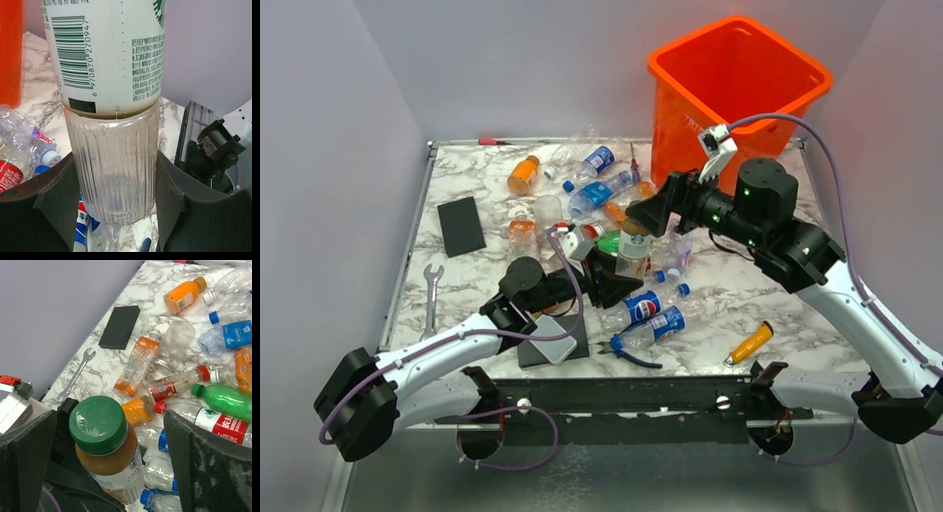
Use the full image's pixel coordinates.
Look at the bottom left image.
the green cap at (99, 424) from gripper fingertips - 11mm
